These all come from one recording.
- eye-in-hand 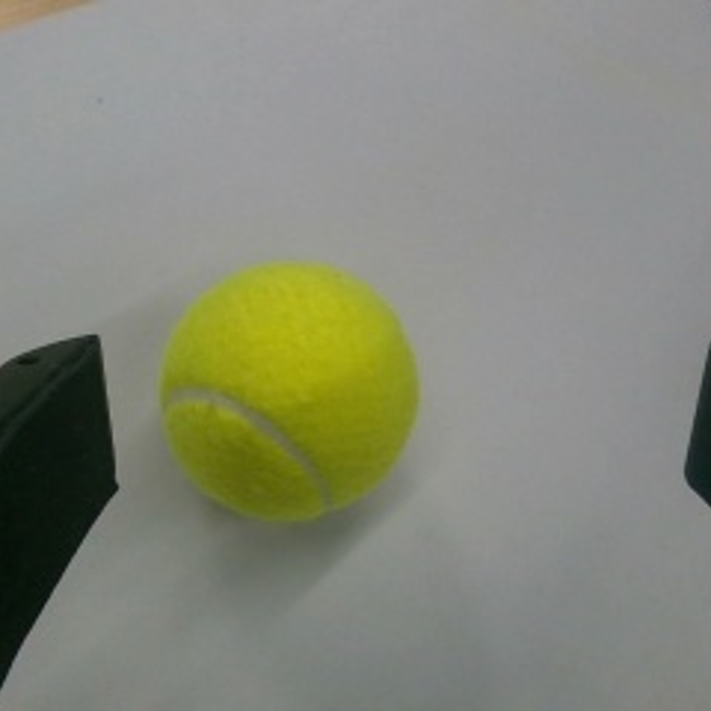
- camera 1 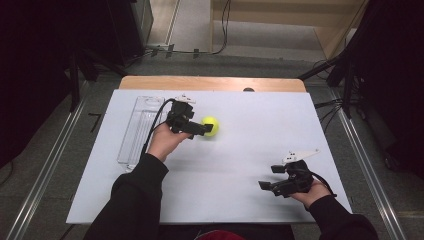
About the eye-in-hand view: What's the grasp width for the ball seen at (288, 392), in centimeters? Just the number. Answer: 6.1
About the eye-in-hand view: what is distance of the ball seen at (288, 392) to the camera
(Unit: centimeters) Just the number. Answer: 13.8
